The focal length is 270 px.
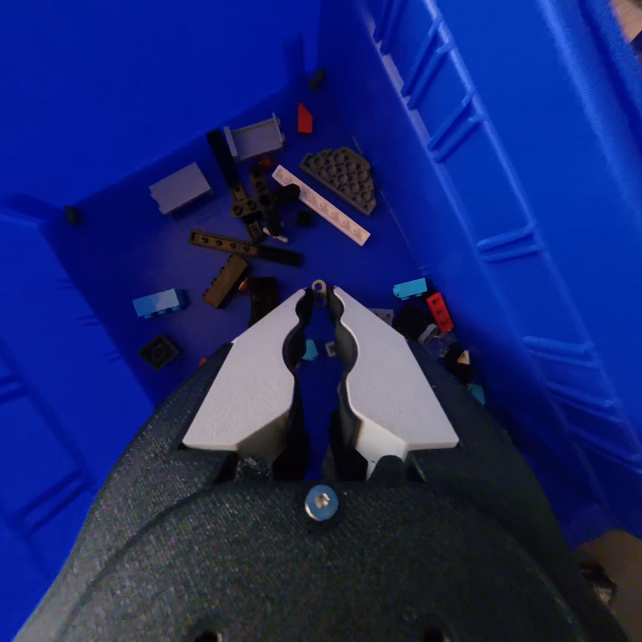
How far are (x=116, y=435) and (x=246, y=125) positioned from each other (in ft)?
0.592

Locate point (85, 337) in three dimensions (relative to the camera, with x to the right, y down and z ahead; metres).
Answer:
(-0.127, 0.009, 0.146)

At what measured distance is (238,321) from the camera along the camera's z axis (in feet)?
0.531

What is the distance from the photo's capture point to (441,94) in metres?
0.094

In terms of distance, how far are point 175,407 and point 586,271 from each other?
0.409 feet

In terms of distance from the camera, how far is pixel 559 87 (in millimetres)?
65

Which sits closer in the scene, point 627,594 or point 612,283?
point 612,283

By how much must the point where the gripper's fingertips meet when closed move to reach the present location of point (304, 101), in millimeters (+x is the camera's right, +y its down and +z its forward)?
(-10, -110, 2)

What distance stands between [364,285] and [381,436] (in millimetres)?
109

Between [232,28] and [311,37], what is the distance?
0.043 m

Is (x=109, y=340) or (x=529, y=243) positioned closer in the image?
(x=529, y=243)

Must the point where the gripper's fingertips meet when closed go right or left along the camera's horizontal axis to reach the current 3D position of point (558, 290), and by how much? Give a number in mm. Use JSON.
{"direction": "right", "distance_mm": 80}

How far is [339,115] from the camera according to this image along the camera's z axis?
156mm

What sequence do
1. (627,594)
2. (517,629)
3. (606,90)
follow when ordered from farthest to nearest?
(627,594) → (606,90) → (517,629)

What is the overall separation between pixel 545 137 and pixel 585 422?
0.107 metres

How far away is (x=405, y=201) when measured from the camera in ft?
0.467

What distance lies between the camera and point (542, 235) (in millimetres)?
87

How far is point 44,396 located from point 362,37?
0.203 meters

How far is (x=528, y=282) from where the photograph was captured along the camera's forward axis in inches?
3.91

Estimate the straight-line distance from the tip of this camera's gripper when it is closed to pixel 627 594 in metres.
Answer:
0.305

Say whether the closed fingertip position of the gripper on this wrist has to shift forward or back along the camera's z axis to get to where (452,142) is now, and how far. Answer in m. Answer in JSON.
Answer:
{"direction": "back", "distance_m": 0.055}

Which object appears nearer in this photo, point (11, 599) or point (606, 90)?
point (606, 90)

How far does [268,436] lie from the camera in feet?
0.221

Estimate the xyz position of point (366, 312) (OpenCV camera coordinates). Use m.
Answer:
(0.019, -0.004, 0.112)

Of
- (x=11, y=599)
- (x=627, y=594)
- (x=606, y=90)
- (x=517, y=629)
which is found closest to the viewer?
(x=517, y=629)

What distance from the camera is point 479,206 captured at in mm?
103

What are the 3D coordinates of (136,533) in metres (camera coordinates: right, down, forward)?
(-0.034, 0.039, 0.049)
